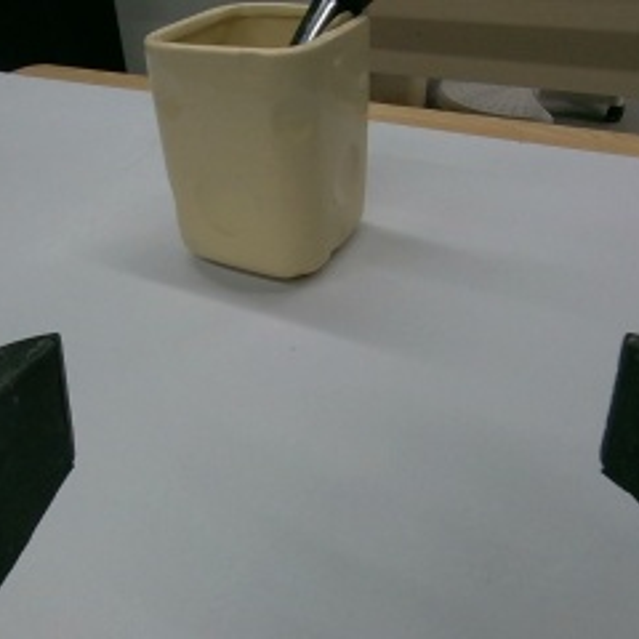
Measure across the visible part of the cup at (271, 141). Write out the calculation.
True size ≈ 9.7 cm
Opposite edges: (161, 141), (366, 141)
Size in the image = 366 - 161 = 205 px
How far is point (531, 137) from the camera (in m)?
0.457
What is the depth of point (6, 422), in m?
0.066
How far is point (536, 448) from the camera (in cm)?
20.2
